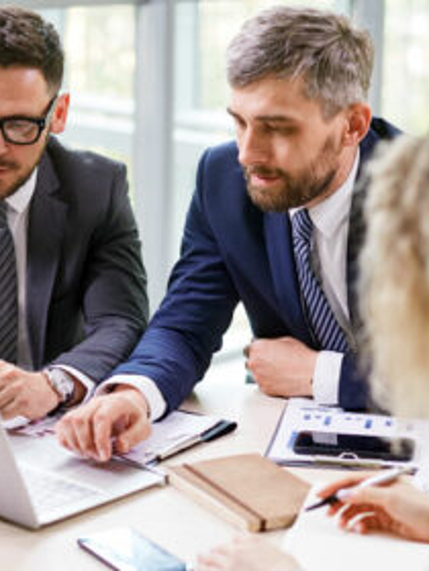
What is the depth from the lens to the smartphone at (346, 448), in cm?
209.0
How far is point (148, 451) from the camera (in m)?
2.158
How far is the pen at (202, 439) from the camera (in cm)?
215.0
